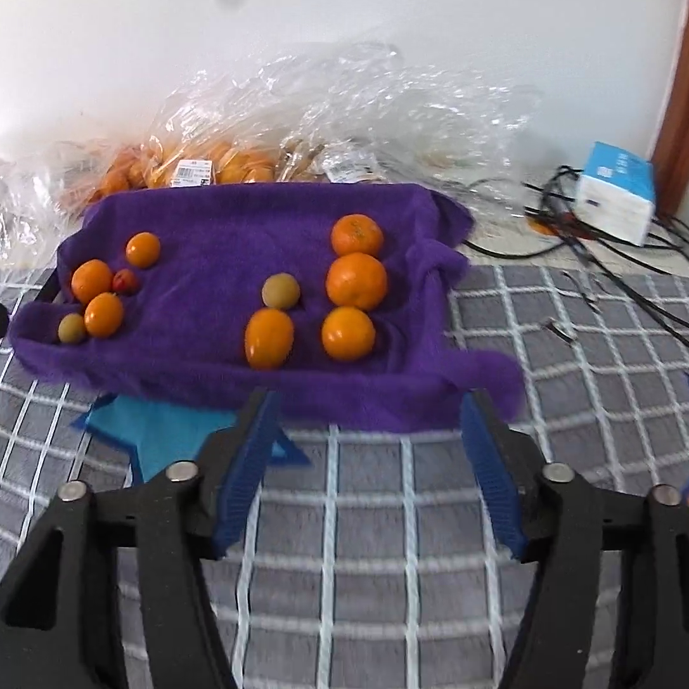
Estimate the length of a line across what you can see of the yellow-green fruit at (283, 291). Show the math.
Physical size ≈ 2.8 cm
Edges: (261, 291), (300, 291)
Size in the image = 300 − 261 = 39 px
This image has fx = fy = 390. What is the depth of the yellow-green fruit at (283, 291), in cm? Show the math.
Distance = focal length × physical size ÷ size in the image = 390 × 2.8 ÷ 39 = 28.0 cm
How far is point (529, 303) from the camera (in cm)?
28.8
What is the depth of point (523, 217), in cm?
36.9
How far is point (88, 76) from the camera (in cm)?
38.1
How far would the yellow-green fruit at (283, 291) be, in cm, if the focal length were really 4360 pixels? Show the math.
Distance = focal length × physical size ÷ size in the image = 4360 × 2.8 ÷ 39 = 313.0 cm
